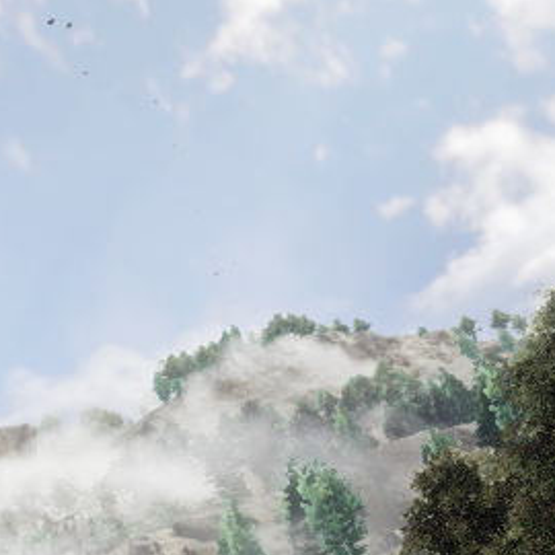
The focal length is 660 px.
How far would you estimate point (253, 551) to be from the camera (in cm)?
5651

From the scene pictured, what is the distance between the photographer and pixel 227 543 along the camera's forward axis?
57.3 m

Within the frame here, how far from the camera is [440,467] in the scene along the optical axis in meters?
25.7

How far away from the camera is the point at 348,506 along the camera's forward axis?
55.2 metres

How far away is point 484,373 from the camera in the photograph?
56.0 metres
